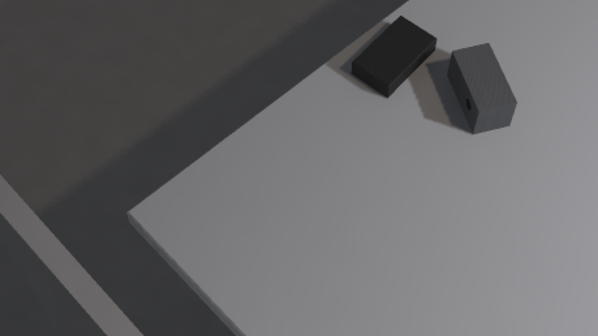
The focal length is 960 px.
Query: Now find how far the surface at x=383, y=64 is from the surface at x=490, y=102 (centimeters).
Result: 13.9
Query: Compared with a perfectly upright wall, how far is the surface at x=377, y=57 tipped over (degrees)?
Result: 90
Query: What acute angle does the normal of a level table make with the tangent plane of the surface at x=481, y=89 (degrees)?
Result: 90
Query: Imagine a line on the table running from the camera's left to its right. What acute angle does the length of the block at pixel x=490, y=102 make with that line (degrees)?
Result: 75
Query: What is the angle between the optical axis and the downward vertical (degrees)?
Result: 31
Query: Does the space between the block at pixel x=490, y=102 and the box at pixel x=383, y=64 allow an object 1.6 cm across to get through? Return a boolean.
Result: True
